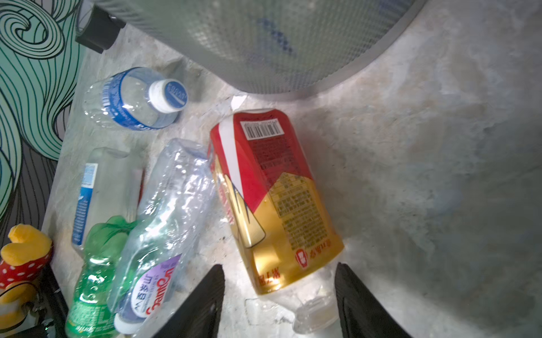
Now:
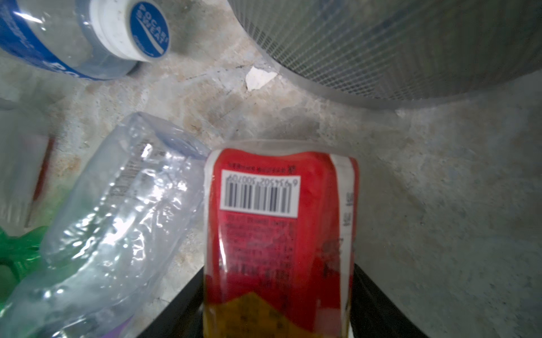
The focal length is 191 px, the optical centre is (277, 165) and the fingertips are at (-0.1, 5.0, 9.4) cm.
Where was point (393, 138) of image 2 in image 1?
[318, 113]
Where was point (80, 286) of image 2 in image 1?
[154, 228]
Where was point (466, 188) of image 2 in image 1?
[372, 133]
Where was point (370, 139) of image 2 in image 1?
[304, 119]
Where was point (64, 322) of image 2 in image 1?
[150, 249]
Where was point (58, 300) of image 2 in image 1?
[146, 236]
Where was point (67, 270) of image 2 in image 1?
[148, 221]
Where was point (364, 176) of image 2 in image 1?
[303, 145]
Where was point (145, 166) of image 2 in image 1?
[176, 164]
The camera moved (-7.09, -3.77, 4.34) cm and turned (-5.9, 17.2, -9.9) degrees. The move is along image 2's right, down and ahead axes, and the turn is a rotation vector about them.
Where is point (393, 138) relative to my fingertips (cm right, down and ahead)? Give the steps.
Same point in image 1: (318, 113)
Lens distortion: small
Without the rotation = (318, 113) rotated by (5.9, -17.2, 9.9) degrees = (271, 96)
Disparity in x = 271 − 393 = -122 px
Pixels from centre = 271 − 277 = -6 px
Depth = (focal length × move right − pixels from centre × move ahead) ÷ disparity = (191 × (-7.09) − (-6) × 4.34) ÷ (-122) = (-1354.19 − (-26.04)) ÷ (-122) = -1328.15 ÷ (-122) = 10.9 cm
Right of the camera = (x − centre x) × depth ÷ focal length = (393 − 277) × 10.9 ÷ 191 = 6.6 cm
Down from the camera = (y − centre y) × depth ÷ focal length = (138 − 165) × 10.9 ÷ 191 = -1.5 cm
Offset = (right, down, depth) − fingertips = (6.6, -1.5, 10.9) − (-0.1, 5.0, 9.4) = (6.7, -6.5, 1.5) cm
Between the fingers? no
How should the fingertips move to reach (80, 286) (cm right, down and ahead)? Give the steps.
Same point in image 1: (154, 228)
Lens distortion: small
Without the rotation = (154, 228) rotated by (5.9, -17.2, 9.9) degrees = (44, 189)
Disparity in y = 189 − 286 = -97 px
Pixels from centre = 189 − 165 = 24 px
Depth = (focal length × move down − pixels from centre × move ahead) ÷ disparity = (191 × (-3.77) − 24 × 4.34) ÷ (-97) = (-720.07 − 104.16) ÷ (-97) = -824.23 ÷ (-97) = 8.5 cm
Right of the camera ≈ -8.8 cm
Down from the camera ≈ 5.0 cm
Offset = (right, down, depth) − fingertips = (-8.8, 5.0, 8.5) − (-0.1, 5.0, 9.4) = (-8.7, 0.0, -0.9) cm
Between the fingers? no
